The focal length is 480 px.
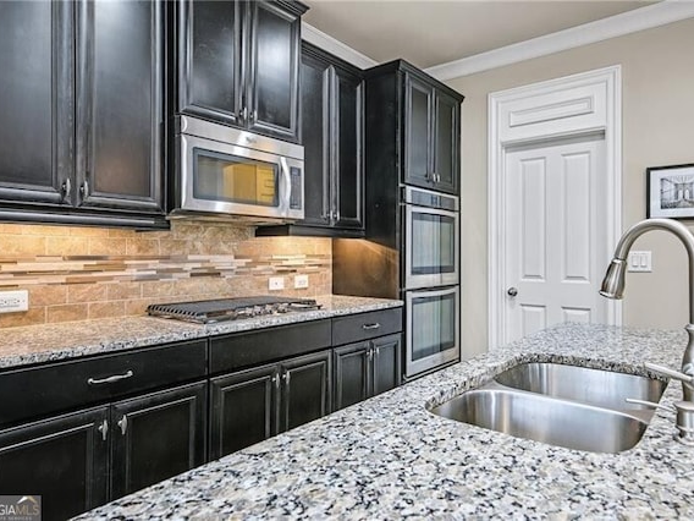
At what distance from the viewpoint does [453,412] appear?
3.98 feet

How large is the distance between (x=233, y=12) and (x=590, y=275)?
2.83 meters

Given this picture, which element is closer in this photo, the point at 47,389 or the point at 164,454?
the point at 47,389

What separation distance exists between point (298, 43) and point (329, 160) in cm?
72

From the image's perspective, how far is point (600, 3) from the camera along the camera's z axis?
3.01 meters

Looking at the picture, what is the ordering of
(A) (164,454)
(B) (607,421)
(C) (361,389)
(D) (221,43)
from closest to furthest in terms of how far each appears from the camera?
(B) (607,421), (A) (164,454), (D) (221,43), (C) (361,389)

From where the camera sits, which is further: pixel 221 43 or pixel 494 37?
pixel 494 37

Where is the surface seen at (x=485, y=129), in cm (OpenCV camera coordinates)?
(110, -104, 383)

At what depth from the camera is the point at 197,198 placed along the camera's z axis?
88.9 inches

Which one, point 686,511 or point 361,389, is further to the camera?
point 361,389

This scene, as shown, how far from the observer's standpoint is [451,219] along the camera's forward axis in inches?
150

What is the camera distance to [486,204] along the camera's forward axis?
3.82m

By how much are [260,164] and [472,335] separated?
2.29 metres

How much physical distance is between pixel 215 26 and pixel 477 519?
2.41 m

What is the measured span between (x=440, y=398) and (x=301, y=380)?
56.9 inches

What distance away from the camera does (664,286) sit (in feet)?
9.91

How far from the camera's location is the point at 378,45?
366 cm

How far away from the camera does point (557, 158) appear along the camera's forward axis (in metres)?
3.57

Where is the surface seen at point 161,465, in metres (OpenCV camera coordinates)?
(-0.72, 0.79, 1.89)

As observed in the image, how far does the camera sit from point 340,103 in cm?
325

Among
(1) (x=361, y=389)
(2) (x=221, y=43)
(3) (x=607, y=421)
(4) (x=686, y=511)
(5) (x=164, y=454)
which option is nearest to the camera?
(4) (x=686, y=511)

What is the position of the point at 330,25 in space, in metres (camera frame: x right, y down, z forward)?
(-0.11, -1.61, 3.32)

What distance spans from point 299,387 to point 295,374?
0.27ft
